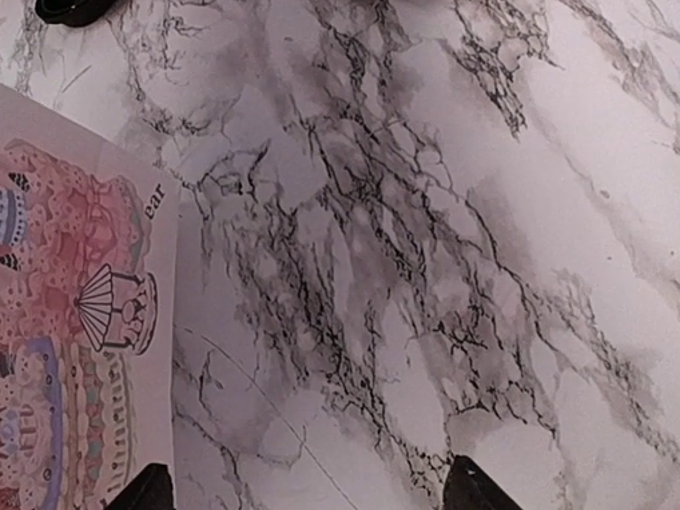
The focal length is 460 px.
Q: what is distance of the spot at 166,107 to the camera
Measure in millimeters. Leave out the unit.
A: 258
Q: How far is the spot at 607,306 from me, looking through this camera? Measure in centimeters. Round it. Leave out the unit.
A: 20
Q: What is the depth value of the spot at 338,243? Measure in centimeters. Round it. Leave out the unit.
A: 23
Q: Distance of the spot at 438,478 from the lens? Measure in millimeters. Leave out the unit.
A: 196
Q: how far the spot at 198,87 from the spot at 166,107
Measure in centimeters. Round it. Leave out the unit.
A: 2
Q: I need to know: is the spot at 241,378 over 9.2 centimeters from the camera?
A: yes
